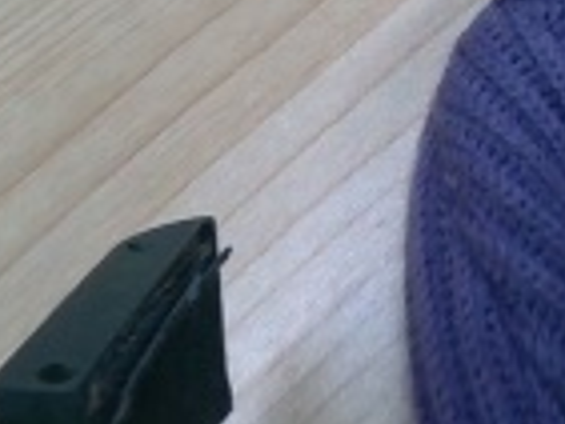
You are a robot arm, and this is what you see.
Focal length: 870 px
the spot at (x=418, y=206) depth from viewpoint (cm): 14.4
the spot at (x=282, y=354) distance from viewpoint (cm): 14.2
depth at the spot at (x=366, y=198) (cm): 14.8
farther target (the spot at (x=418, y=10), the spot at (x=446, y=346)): spot at (x=418, y=10)
